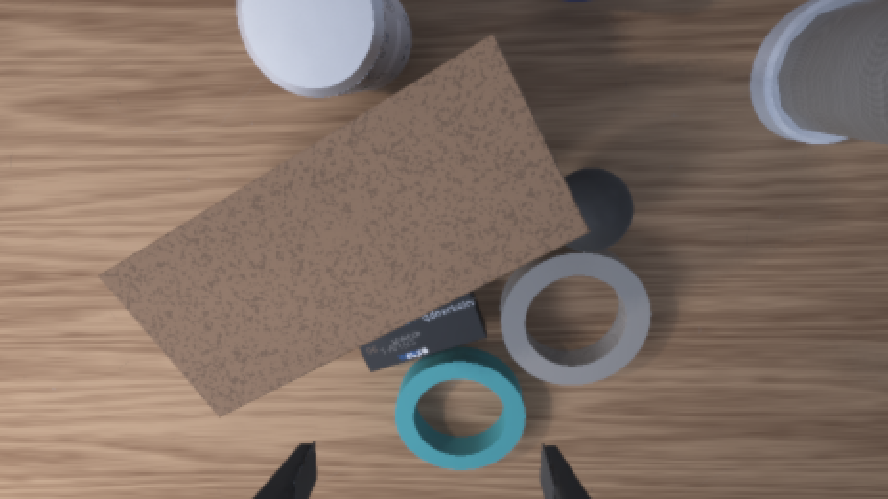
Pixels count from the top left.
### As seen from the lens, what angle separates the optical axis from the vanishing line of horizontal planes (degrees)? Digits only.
71

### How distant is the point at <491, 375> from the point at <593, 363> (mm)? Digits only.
79

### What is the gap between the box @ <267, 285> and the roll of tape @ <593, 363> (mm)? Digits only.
54

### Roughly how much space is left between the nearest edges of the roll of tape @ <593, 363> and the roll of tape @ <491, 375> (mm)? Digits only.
16

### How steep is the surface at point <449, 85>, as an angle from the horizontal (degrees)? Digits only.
0

